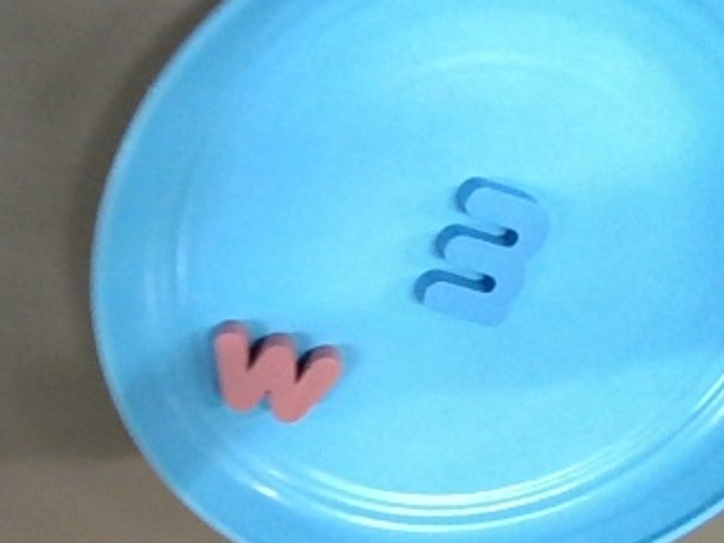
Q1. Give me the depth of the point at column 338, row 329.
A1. about 240 mm

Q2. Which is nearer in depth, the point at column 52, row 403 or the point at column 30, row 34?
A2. the point at column 30, row 34

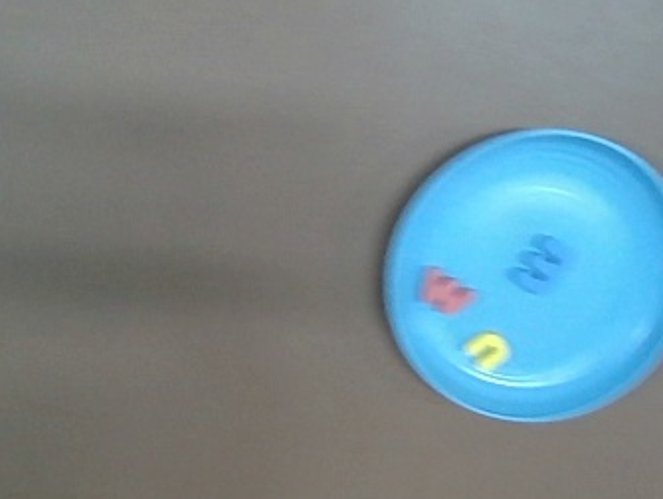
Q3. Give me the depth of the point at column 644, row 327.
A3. about 501 mm

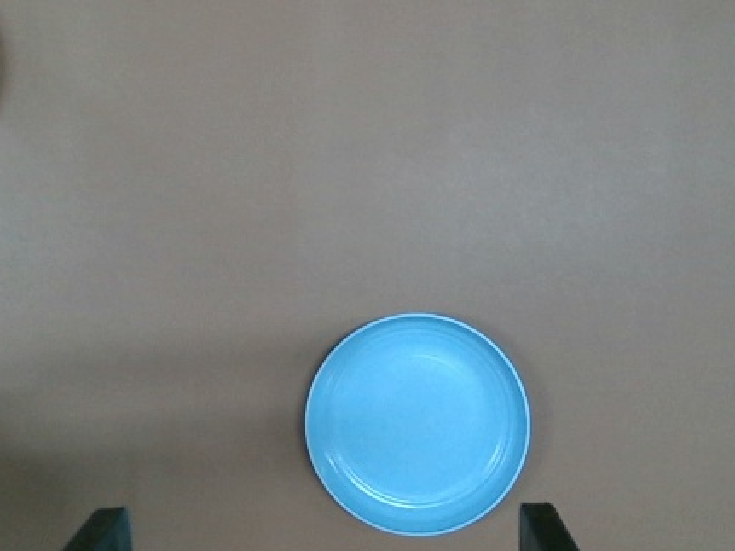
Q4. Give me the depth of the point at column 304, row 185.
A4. about 603 mm

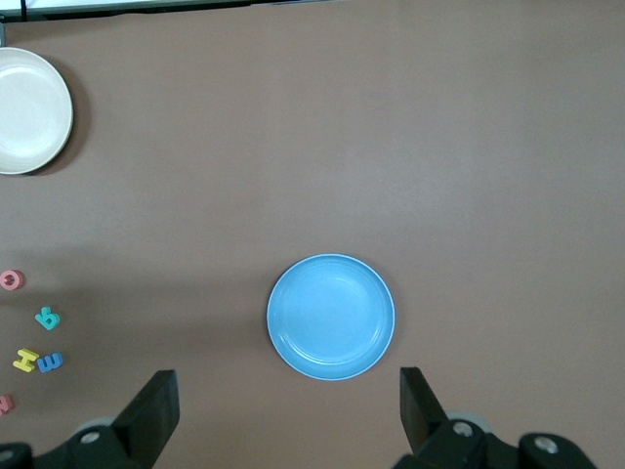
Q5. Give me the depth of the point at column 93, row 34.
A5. about 606 mm

